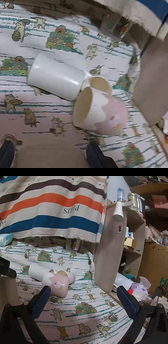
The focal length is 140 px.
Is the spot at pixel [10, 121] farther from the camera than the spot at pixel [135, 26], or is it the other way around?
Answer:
The spot at pixel [135, 26]
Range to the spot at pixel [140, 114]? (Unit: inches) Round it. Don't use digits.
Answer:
Seventeen inches
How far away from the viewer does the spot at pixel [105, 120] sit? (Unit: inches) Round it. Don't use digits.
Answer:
Ten inches
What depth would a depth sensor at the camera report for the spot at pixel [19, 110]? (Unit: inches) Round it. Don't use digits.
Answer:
Ten inches
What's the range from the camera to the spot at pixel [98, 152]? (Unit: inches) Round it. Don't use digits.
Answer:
Four inches
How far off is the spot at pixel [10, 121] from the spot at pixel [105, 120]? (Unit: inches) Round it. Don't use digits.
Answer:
Seven inches
